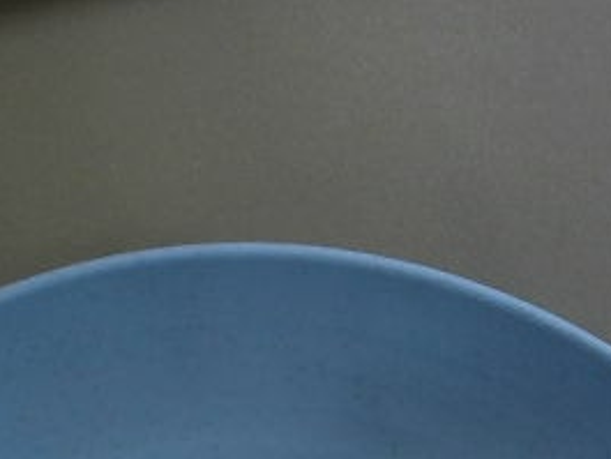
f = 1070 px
what depth is point (79, 238) at
Use a full sentence. Answer: From the look of it, point (79, 238) is 0.219 m from the camera.
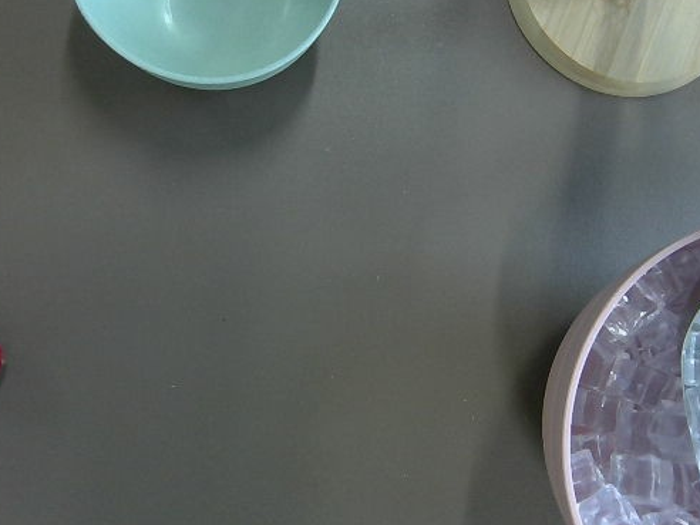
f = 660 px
what depth is point (441, 453) at
Use a full sentence. Answer: From the look of it, point (441, 453) is 0.365 m from the camera.
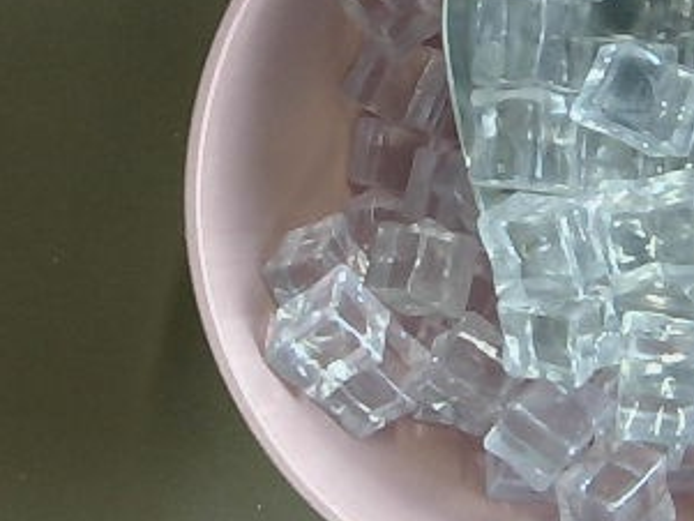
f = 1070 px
what depth is point (628, 192) at
Use a full sentence. Answer: From the look of it, point (628, 192) is 0.253 m from the camera.
